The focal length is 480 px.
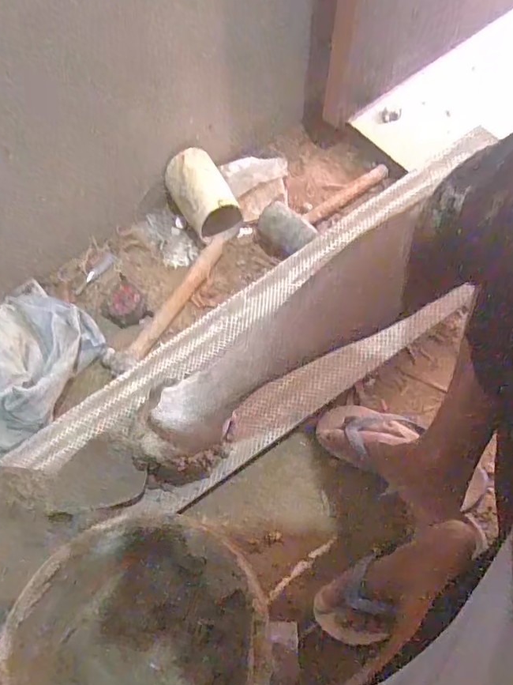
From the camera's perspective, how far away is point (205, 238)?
921mm

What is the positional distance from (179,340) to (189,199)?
27.5cm

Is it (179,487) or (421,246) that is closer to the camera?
(421,246)

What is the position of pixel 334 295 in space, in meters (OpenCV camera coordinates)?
(0.069, -0.037, 0.435)

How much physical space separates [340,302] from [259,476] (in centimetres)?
36.6

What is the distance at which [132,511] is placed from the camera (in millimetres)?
632

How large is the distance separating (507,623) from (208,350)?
526 mm

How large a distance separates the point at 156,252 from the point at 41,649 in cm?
68.6

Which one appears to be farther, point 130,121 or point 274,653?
point 130,121

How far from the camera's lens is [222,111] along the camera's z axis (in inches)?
38.49

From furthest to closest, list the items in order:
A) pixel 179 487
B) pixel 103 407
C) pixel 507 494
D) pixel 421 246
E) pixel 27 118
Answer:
pixel 27 118 > pixel 103 407 > pixel 179 487 > pixel 507 494 > pixel 421 246

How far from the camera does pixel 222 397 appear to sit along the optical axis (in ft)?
1.505

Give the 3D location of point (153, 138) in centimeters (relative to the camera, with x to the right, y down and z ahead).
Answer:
(-17.9, -34.2, 93.5)

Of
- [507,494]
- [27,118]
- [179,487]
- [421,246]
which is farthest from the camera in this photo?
[27,118]

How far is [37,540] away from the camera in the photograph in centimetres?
63.5

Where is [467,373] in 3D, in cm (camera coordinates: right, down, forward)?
(24.0, 3.9, 53.8)

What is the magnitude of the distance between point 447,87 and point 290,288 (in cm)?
76.4

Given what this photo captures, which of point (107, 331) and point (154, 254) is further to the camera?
point (154, 254)

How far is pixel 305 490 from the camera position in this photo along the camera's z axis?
689 mm

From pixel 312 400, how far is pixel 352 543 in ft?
0.711

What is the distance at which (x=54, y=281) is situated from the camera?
935 mm

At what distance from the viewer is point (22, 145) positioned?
0.873 meters

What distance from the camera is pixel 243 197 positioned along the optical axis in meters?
0.986
